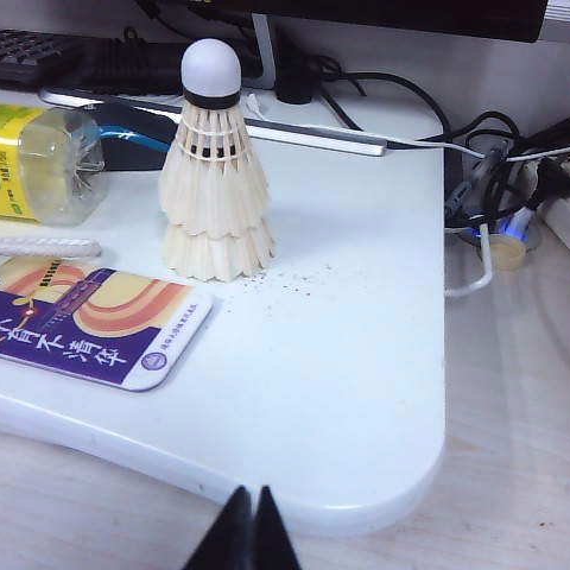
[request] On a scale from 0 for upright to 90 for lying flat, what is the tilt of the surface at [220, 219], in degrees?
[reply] approx. 12 degrees
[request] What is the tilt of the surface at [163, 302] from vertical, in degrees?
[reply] approx. 89 degrees
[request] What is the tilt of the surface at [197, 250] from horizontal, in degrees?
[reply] approx. 74 degrees
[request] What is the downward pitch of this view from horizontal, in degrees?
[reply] approx. 37 degrees
